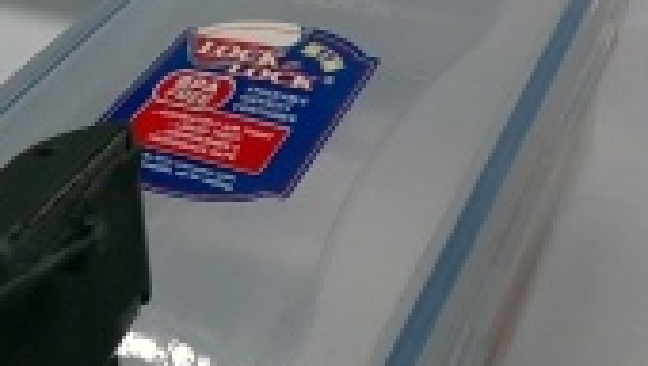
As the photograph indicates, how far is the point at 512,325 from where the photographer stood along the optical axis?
0.686 feet

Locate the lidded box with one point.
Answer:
(337, 188)

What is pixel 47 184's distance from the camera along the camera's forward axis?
0.084m

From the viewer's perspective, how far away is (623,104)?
0.833 ft

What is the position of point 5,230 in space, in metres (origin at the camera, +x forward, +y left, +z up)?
(0.077, 0.028, -0.004)

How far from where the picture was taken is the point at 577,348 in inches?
7.89

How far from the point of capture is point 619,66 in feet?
0.877

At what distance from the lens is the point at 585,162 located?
0.242 meters

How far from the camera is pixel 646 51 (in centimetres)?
27.0

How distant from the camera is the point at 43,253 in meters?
0.079
